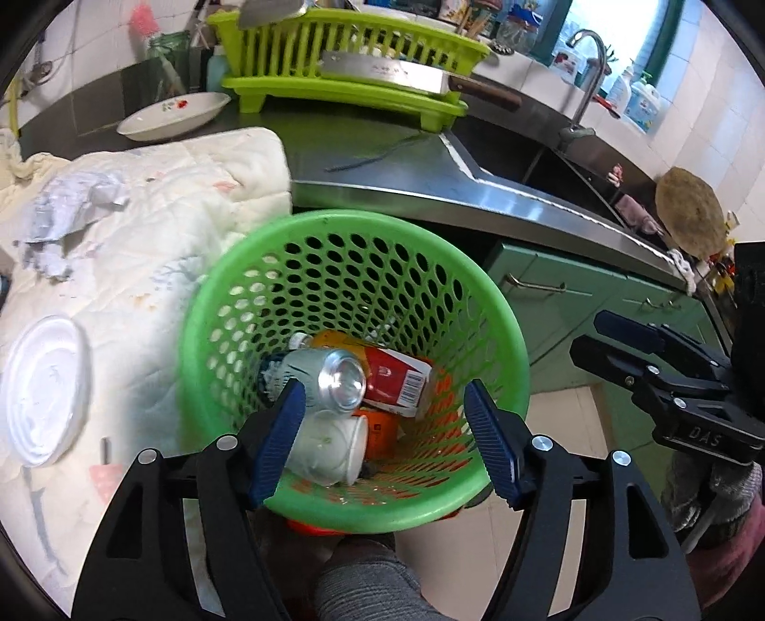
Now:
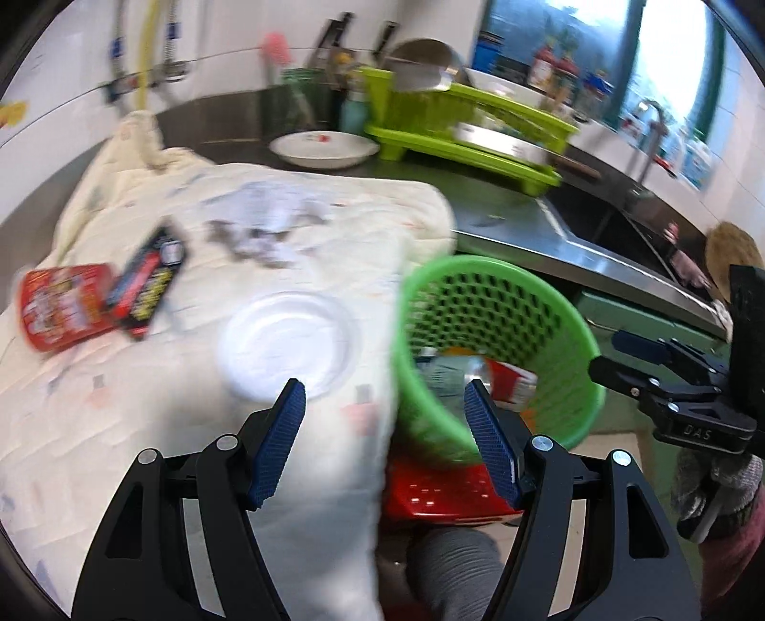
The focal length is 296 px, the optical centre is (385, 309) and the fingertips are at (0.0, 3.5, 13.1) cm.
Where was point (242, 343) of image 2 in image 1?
[20, 387]
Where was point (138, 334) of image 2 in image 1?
out of view
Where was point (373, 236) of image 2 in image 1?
[162, 212]
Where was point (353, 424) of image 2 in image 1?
[101, 491]
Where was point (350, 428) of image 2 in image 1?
[99, 496]
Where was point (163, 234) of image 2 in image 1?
out of view
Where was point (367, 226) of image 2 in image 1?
[164, 199]
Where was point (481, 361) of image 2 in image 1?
[343, 356]
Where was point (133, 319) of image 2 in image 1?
out of view
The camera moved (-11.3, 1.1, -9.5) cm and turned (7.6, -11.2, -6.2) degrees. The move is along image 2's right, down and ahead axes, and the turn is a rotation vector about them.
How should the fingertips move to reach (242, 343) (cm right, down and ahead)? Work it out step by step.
In image 1: (20, 387)
Lens distortion: too large to triangulate
Estimated depth ≈ 20.1 cm
Right of the camera ≈ -10.6 cm
Down from the camera ≈ 2.5 cm
From the fingertips = (right, down, depth) - fingertips = (-10.6, 2.5, 20.1) - (0.0, 3.5, 13.1) = (-10.6, -1.0, 7.0) cm
Would closing now pinch that exact spot? no
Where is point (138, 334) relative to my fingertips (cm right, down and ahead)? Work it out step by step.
In image 1: out of view, so can't triangulate
Estimated depth ≈ 17.4 cm
Right of the camera ≈ -19.7 cm
Down from the camera ≈ 2.1 cm
From the fingertips = (right, down, depth) - fingertips = (-19.7, 2.1, 17.4) - (0.0, 3.5, 13.1) = (-19.7, -1.4, 4.3) cm
Would closing now pinch that exact spot? no
